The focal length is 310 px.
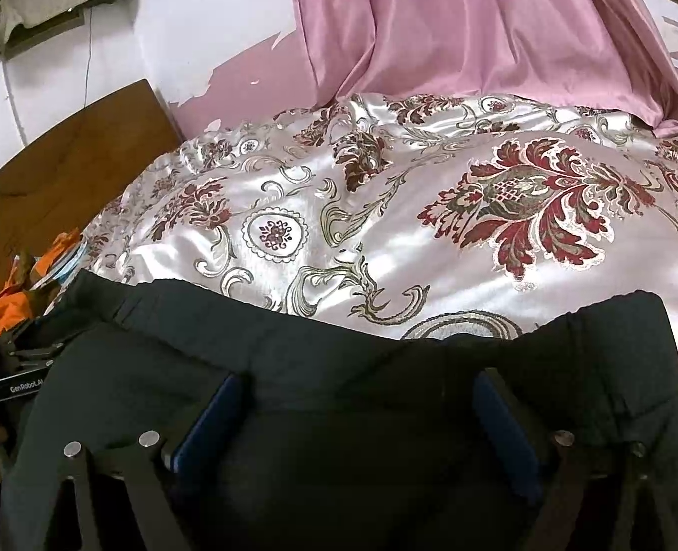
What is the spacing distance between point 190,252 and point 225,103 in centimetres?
109.8

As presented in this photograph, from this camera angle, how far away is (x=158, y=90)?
3.649 ft

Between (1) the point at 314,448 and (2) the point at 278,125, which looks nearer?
(1) the point at 314,448

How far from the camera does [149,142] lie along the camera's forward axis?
3.582 ft

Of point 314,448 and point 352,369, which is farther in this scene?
point 352,369

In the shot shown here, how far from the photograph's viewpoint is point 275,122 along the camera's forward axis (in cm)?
77.5

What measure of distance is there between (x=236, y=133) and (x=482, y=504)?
100.9 cm

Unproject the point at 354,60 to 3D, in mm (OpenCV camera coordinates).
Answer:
(38, -649, 759)

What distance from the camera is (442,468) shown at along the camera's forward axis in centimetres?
8.3

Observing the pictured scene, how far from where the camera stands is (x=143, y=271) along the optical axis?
0.312 m

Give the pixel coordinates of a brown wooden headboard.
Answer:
(63, 168)

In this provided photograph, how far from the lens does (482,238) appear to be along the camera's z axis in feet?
0.580

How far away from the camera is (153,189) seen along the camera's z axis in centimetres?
95.3

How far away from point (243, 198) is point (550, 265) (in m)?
0.347

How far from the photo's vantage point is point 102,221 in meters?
0.837

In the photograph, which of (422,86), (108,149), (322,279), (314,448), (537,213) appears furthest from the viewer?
(108,149)

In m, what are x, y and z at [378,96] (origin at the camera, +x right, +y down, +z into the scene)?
(0.087, -0.425, 0.634)

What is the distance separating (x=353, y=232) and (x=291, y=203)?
3.50 inches
